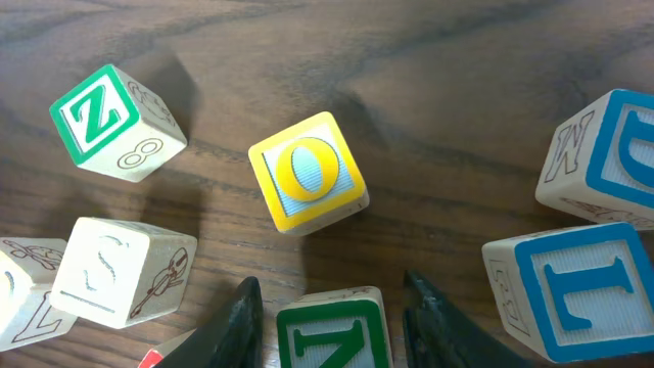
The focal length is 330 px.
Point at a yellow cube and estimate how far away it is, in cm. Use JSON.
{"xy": [308, 174], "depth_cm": 10.1}
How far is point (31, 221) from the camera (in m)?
0.15
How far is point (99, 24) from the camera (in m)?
0.17
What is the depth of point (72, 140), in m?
0.12
